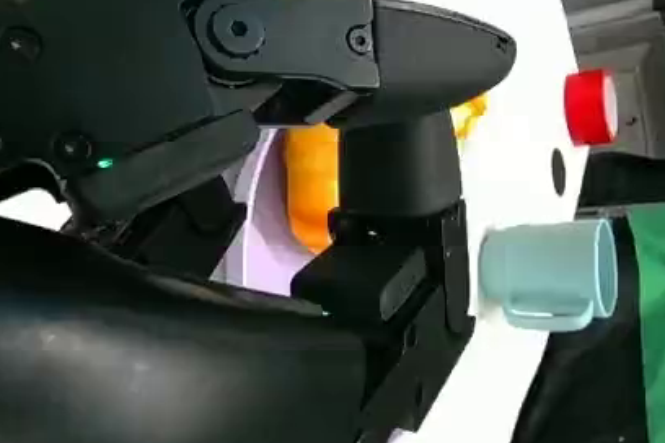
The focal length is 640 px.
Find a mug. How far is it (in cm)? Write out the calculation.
Position in the image: (553, 274)
Opposite edges: (480, 284), (616, 272)
Apparent size = √((616 - 480)² + (284 - 272)²) = 137 px
Physical size ≈ 11.2 cm
Distance = focal length · physical size / apparent size = 640 · 11.2 / 137 = 52.3 cm
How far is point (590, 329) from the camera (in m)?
1.059
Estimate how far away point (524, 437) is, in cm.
96.6
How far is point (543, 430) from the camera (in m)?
0.959
